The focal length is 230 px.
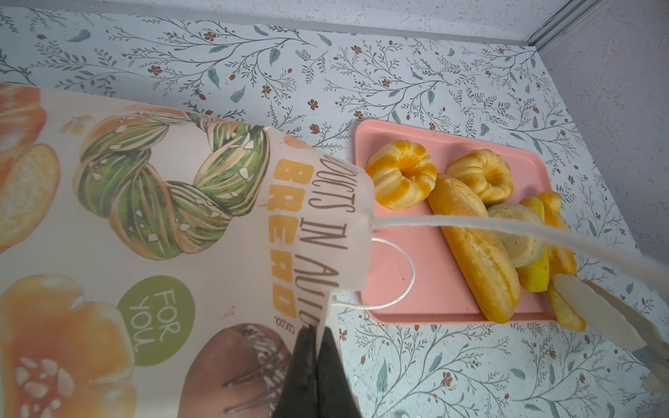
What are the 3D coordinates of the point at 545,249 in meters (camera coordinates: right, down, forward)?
(0.312, 0.054, 0.316)

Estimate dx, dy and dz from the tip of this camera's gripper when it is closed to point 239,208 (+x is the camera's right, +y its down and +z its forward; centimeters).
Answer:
(-4.4, -5.0, 4.7)

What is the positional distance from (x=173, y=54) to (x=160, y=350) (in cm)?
35.0

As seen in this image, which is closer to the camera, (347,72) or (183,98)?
(183,98)

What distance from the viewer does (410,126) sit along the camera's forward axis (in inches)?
15.53

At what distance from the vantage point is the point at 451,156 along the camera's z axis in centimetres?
39.3

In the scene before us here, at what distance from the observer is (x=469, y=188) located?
0.328 meters

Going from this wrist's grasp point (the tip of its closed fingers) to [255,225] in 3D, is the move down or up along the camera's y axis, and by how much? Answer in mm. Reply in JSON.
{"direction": "up", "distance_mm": 41}

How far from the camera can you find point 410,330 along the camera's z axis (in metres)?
0.298

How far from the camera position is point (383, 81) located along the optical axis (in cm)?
40.7

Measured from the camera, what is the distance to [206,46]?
337mm

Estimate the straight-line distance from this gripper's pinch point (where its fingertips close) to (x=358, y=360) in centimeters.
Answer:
21.9

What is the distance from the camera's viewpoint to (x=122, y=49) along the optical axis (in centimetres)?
30.5

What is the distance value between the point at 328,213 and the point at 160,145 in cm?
11.7

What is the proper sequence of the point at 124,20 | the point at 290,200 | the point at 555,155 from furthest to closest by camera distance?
the point at 555,155, the point at 124,20, the point at 290,200

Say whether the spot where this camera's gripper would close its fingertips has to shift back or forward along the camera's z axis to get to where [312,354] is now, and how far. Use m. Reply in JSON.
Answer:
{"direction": "back", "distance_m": 0.017}

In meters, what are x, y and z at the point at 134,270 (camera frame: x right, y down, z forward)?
(-0.101, 0.034, 0.132)

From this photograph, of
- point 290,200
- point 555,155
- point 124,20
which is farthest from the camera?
point 555,155

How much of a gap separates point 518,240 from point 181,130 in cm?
39.6

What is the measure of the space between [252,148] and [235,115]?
197 mm

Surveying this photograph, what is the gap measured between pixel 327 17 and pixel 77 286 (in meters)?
0.494

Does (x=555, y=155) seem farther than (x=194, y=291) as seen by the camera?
Yes

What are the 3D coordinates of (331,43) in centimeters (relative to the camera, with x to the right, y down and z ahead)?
(2.9, -26.2, 40.0)

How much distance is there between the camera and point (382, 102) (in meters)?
0.393

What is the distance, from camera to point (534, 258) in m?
0.307

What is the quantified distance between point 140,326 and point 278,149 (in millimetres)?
118
